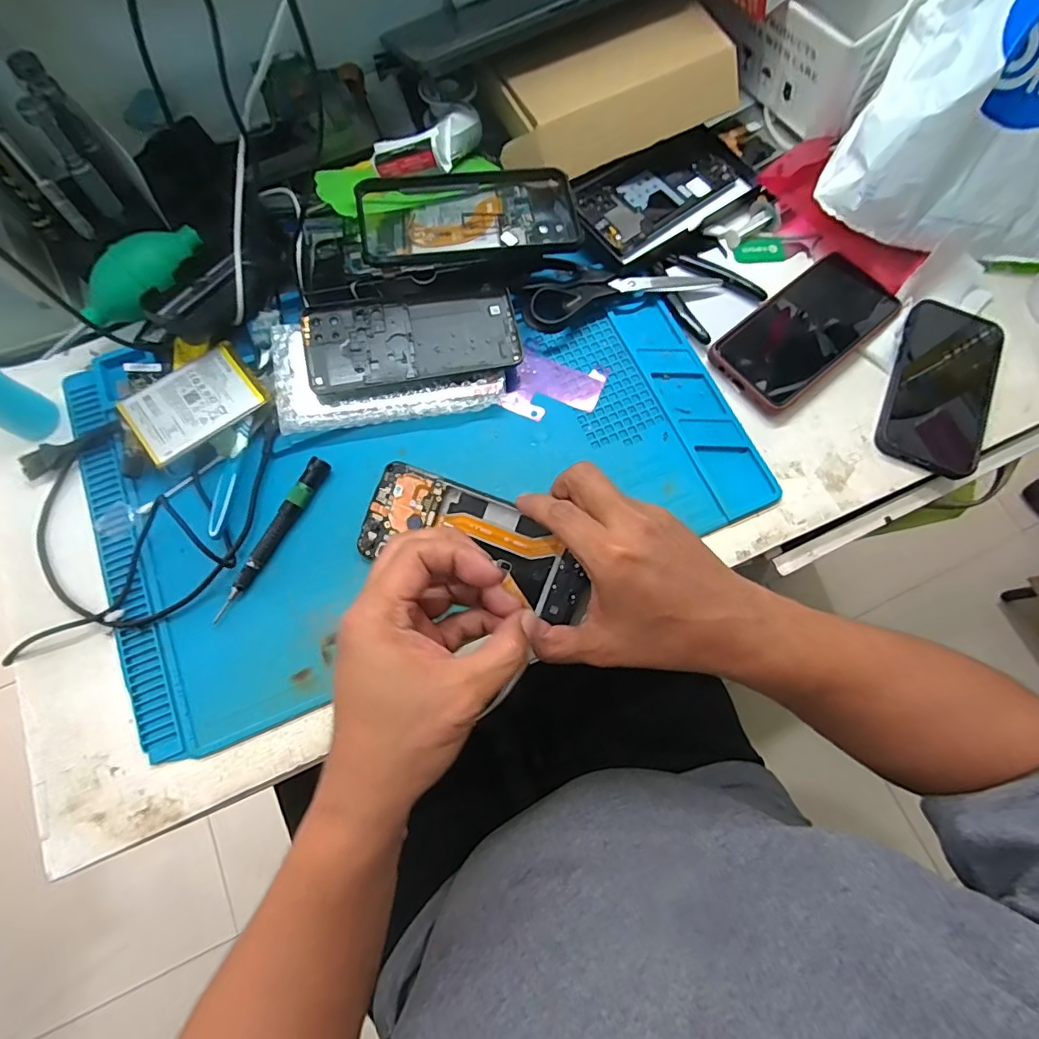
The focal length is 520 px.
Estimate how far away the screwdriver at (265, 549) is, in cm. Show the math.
Edges: (324, 461), (217, 623)
Actual size parallel to the image plane: about 13.9 cm
Size in pixels = sqrt((324 - 217)^2 + (623 - 461)^2) = 194 px
Depth = focal length * actual size / size in pixels = 520 * 13.9 / 194 = 37.3 cm
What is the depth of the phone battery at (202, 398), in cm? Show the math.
Edges: (136, 438), (250, 370)
Actual size parallel to the image plane: about 9.8 cm
Size in pixels = sqrt((250 - 136)^2 + (438 - 370)^2) = 133 px
Depth = focal length * actual size / size in pixels = 520 * 9.8 / 133 = 38.3 cm
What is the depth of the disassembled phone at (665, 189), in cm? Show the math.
Edges: (586, 243), (750, 169)
Actual size parallel to the image plane: about 16.4 cm
Size in pixels = sqrt((750 - 586)^2 + (243 - 169)^2) = 180 px
Depth = focal length * actual size / size in pixels = 520 * 16.4 / 180 = 47.4 cm
